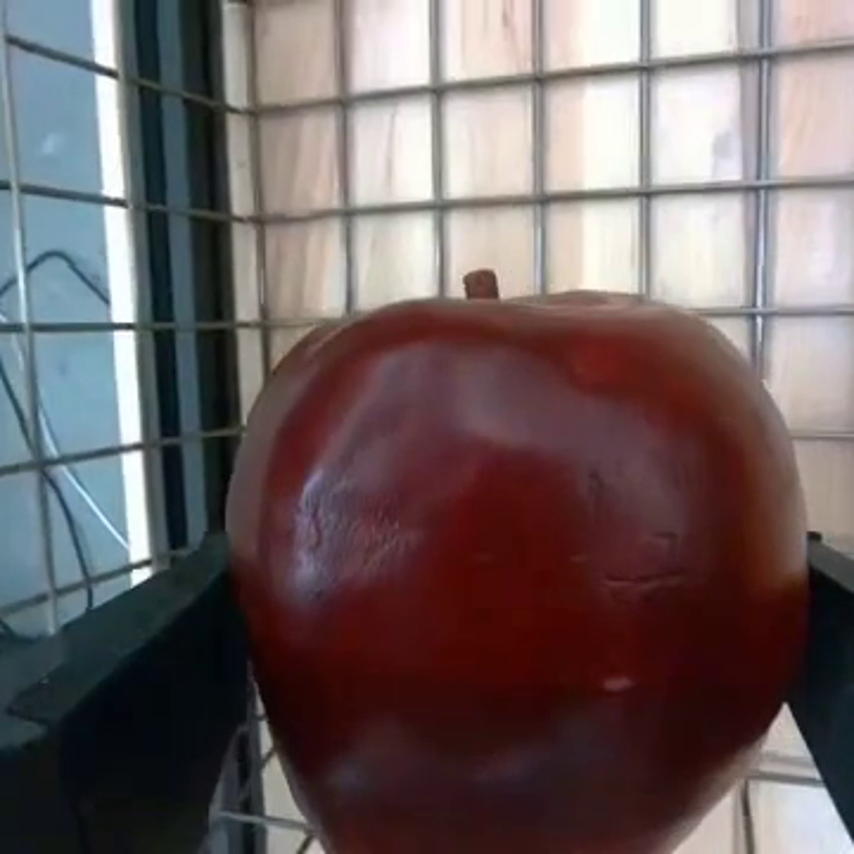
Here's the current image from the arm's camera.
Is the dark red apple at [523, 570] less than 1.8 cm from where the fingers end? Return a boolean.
false
